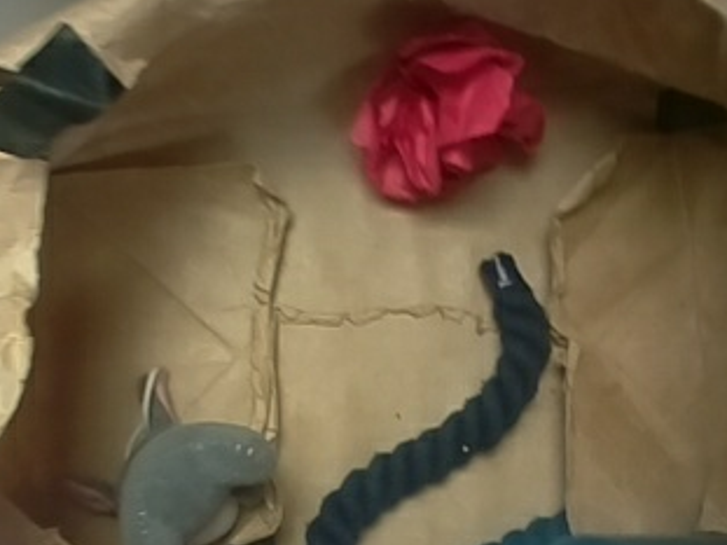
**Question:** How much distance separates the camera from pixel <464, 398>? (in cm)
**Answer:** Estimated at 29.2 cm.

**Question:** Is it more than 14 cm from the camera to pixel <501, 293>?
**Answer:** Yes.

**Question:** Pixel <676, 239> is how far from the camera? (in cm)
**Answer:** About 30.1 cm.

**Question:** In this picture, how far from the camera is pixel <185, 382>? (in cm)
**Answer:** It's about 28.0 cm away.

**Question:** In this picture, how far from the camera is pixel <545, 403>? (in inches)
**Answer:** It's roughly 11.4 in from the lens.

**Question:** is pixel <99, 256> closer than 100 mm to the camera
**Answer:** No.

